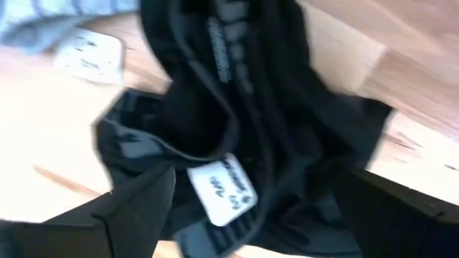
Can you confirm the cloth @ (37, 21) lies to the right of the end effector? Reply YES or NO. NO.
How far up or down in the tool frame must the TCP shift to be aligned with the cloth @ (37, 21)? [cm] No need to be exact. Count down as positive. -7
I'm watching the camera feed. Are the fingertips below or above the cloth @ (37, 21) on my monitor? Below.
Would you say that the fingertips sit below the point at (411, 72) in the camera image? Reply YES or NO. YES.
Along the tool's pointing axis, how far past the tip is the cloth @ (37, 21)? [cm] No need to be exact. 7
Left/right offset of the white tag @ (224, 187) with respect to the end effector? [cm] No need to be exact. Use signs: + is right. -2
